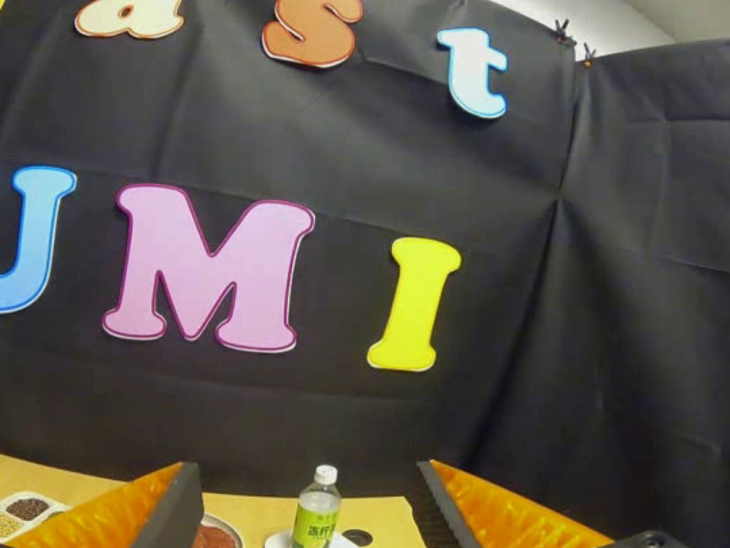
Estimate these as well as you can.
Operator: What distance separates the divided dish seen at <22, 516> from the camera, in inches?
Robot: 17.0 inches
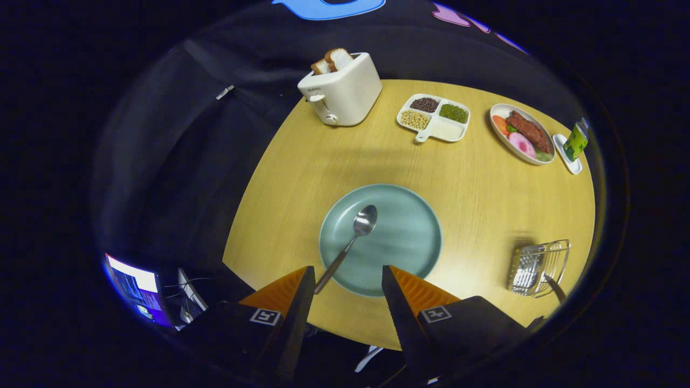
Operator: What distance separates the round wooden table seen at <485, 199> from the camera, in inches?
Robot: 9.5 inches
